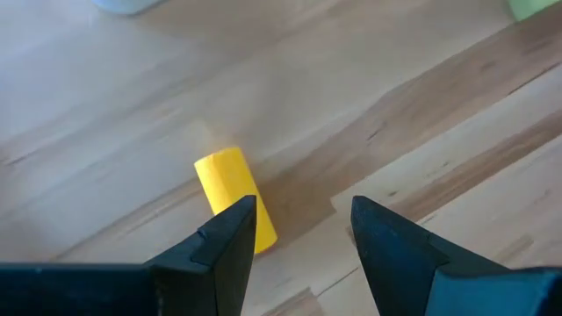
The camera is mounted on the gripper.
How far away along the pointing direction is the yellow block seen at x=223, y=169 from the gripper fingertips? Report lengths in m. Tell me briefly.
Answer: Around 0.049 m to go.
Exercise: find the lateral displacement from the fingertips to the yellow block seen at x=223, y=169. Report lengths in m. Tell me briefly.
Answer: Should be 0.043 m to the left.
